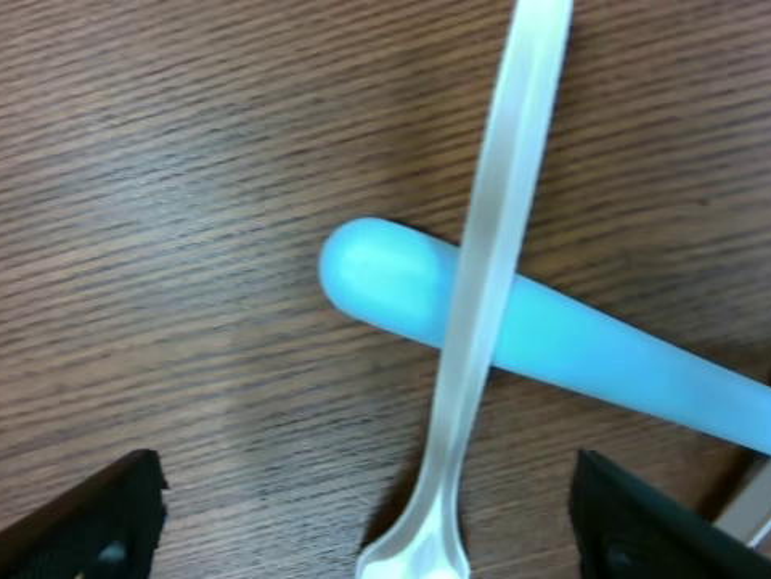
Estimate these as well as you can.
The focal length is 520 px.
- In the direction the fingers point, how far is the white spoon at 420,552 ahead of the jaws?
- 1.0 centimeters along the approach axis.
- Within 1.8 centimeters, is the end effector aimed at the white spoon at 420,552? True or false?
- False.
- How far am I from the blue handle at 566,344, measured at the fingertips?
- The gap is 4.8 centimeters.
